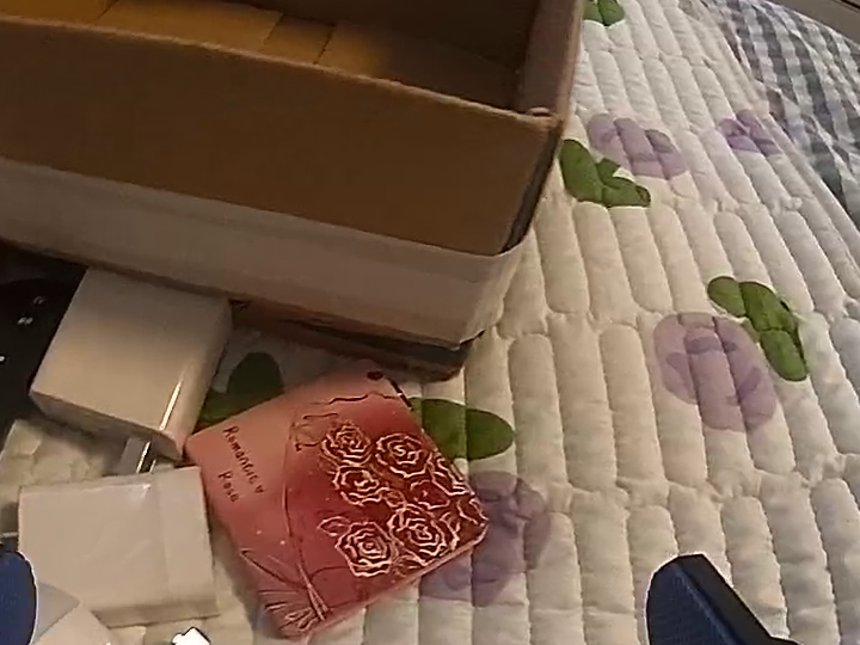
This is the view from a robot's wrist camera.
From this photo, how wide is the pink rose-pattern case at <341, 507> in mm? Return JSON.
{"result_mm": 66}
